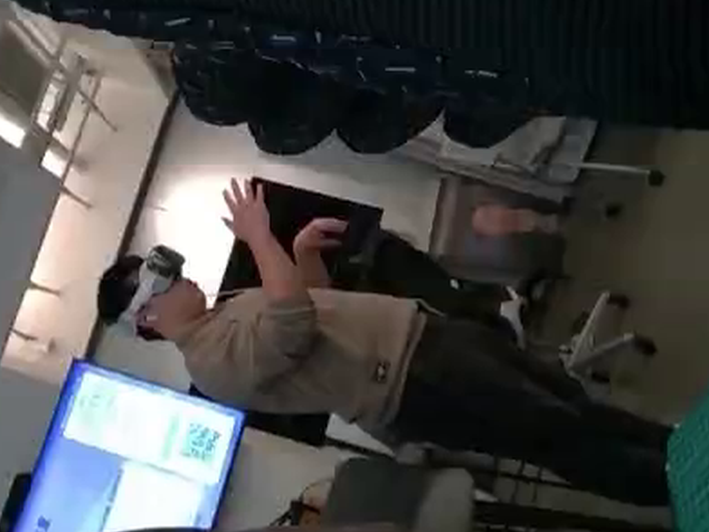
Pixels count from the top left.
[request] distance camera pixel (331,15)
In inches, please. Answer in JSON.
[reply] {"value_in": 3.2}
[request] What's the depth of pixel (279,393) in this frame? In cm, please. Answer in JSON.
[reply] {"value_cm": 146.3}
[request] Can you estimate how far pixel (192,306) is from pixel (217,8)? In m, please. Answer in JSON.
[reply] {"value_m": 1.483}
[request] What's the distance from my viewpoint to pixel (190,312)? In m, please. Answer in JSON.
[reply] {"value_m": 1.518}
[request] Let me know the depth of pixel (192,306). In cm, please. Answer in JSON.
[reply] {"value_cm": 152.8}
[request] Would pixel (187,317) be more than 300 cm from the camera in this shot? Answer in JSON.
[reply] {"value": false}
